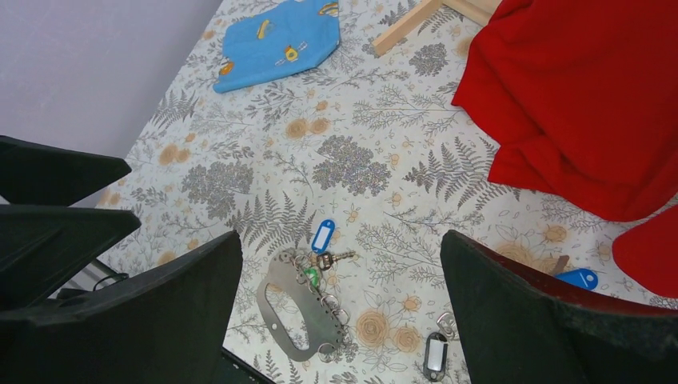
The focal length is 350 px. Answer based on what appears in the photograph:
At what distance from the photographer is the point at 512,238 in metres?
0.385

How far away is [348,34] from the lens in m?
0.605

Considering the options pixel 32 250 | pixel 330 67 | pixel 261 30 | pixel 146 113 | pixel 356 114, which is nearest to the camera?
pixel 32 250

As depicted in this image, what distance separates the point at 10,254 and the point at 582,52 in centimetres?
44.0

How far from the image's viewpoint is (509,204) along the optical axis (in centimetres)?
40.0

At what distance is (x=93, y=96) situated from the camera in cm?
66.2

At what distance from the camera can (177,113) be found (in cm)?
70.0

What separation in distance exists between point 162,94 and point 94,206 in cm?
27.9

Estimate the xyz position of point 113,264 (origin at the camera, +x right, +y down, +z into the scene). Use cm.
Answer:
(-40.5, 12.1, 60.5)

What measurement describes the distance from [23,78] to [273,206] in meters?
0.486

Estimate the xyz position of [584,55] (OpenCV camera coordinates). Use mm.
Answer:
(220, -128, 311)

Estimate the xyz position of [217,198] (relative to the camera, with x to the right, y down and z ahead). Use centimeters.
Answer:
(-20.7, 0.5, 57.1)

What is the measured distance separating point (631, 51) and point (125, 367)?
368mm

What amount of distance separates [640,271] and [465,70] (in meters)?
0.328

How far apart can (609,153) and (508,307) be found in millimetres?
325

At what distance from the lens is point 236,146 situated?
1.971ft

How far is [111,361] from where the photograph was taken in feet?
0.218

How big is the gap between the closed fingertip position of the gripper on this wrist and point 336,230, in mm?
321

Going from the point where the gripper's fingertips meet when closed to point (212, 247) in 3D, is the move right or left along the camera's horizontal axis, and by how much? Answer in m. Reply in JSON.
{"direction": "left", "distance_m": 0.044}

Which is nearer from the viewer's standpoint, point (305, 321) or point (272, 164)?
point (305, 321)

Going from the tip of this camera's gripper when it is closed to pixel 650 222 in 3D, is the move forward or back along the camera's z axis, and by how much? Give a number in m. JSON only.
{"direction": "forward", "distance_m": 0.089}

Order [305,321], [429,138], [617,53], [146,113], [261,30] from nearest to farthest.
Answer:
[617,53]
[305,321]
[429,138]
[261,30]
[146,113]

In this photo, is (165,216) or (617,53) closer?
(617,53)

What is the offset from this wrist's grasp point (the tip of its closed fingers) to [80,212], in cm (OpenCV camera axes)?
(-13.9, -1.0, 3.3)

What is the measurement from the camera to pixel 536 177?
39.1cm

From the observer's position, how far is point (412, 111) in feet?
1.625

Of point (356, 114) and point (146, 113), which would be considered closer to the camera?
point (356, 114)
